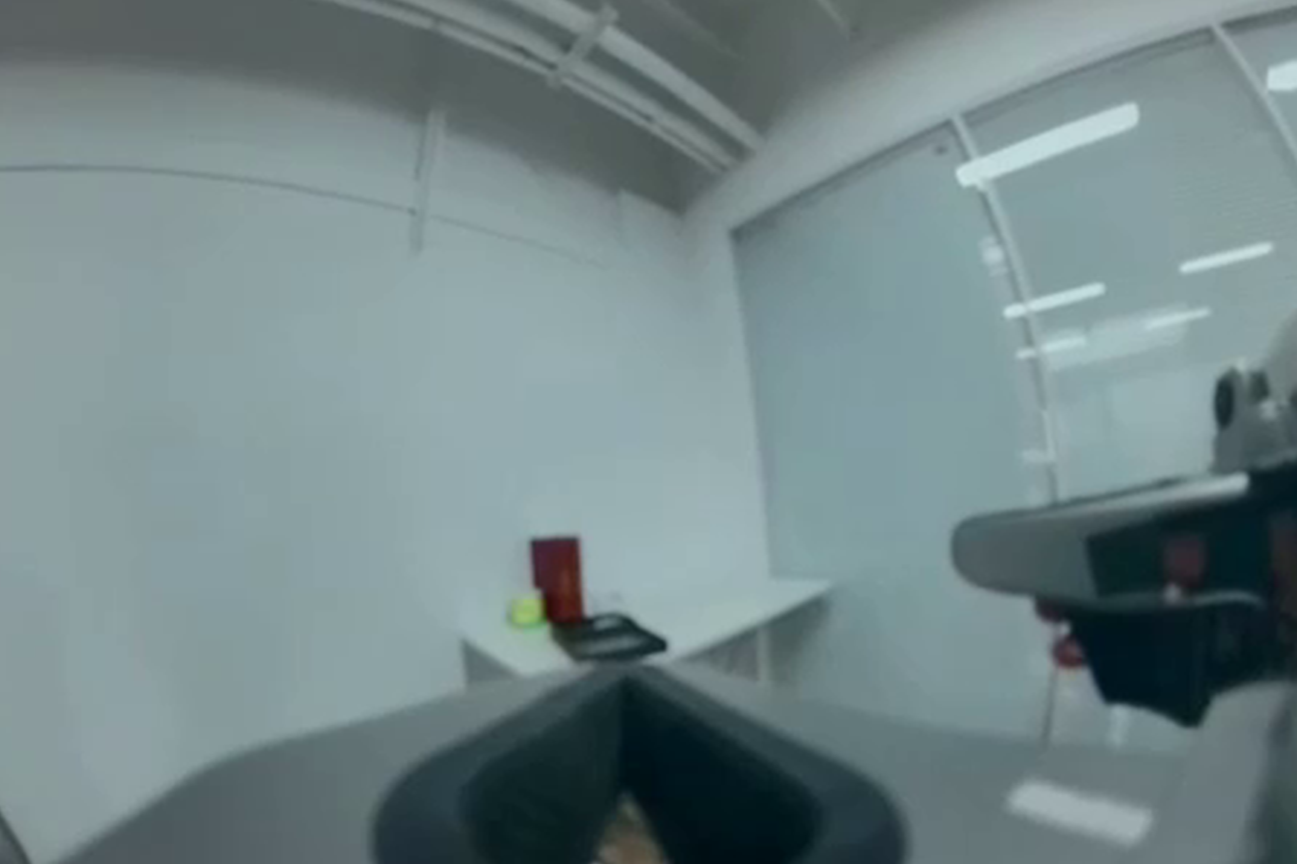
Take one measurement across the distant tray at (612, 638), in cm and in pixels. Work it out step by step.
True size ≈ 27.3 cm
Edge pixels: (553, 637), (661, 637)
Size in pixels = 661 − 553 = 108 px
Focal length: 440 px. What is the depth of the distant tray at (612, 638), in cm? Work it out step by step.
Distance from the camera = focal length × true size ÷ size in pixels = 440 × 27.3 ÷ 108 = 111.2 cm
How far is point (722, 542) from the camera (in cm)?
193.7
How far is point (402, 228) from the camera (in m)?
1.273
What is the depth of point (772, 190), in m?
1.784
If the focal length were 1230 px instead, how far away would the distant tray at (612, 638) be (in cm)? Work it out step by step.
Distance from the camera = focal length × true size ÷ size in pixels = 1230 × 27.3 ÷ 108 = 310.9 cm
